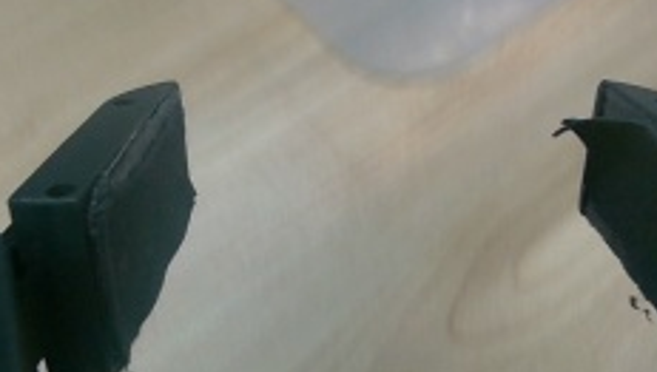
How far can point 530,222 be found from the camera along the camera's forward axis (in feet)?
0.550

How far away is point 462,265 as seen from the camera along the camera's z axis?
164mm

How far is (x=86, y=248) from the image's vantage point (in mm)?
74

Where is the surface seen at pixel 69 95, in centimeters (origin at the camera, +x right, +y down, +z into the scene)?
(-8.4, -3.0, 20.1)

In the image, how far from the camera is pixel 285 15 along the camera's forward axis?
208 millimetres

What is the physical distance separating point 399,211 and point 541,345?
0.163 feet

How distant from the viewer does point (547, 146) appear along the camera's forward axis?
17.7cm

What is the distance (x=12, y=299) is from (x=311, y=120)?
129 mm

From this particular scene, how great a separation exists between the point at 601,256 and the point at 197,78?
13.2 cm

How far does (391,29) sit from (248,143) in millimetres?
60

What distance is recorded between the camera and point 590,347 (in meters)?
0.153

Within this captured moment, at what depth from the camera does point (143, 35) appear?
210mm

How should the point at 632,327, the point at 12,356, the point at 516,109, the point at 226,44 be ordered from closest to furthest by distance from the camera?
the point at 12,356 → the point at 632,327 → the point at 516,109 → the point at 226,44

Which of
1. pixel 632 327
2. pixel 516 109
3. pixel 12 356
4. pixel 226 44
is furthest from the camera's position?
pixel 226 44

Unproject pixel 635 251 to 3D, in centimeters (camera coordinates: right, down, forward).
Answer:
(4.7, 1.0, 9.3)

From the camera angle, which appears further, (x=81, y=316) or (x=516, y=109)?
(x=516, y=109)

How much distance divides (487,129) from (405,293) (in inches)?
2.19

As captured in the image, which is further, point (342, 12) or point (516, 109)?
point (342, 12)

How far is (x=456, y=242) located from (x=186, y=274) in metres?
0.074

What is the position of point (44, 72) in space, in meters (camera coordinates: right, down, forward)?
(-0.095, -0.038, 0.206)

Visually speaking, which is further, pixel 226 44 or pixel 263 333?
pixel 226 44

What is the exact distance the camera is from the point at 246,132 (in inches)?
7.42

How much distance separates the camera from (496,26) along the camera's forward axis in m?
0.197
